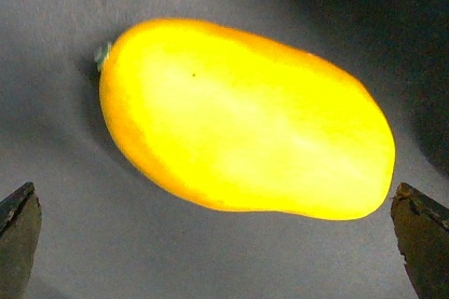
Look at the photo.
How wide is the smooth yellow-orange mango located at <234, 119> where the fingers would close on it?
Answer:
Roughly 5.8 centimeters
